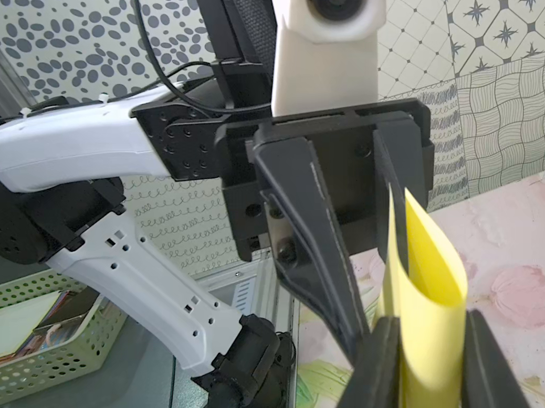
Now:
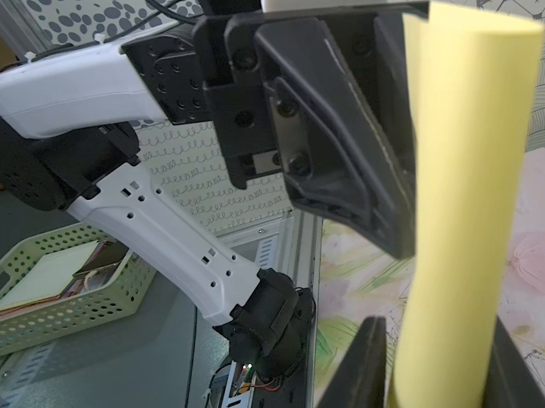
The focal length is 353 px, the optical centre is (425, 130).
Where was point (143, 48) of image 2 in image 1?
[154, 114]
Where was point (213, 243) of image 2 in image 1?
[196, 290]
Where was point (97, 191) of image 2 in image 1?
[81, 243]
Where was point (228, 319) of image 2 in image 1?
[209, 369]
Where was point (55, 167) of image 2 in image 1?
[39, 220]
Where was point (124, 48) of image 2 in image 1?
[134, 112]
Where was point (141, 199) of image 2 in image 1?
[125, 249]
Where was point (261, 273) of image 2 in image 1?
[243, 319]
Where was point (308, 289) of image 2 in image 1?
[288, 333]
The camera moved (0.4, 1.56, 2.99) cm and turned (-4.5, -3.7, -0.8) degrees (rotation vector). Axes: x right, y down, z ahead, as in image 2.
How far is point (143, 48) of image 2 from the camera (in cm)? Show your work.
Match in image 1: (154, 114)
Lens distortion: small, but non-square pixels can throw off triangulation
Depth ≈ 22.5 cm
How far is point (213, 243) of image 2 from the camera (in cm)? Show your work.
Match in image 1: (196, 290)
Lens distortion: small, but non-square pixels can throw off triangulation
Depth ≈ 42.8 cm
